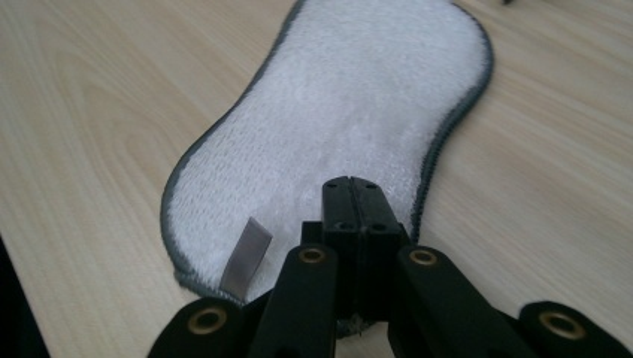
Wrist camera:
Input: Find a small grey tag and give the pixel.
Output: (247, 252)
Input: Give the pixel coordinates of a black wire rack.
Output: I can't find the black wire rack in this picture.
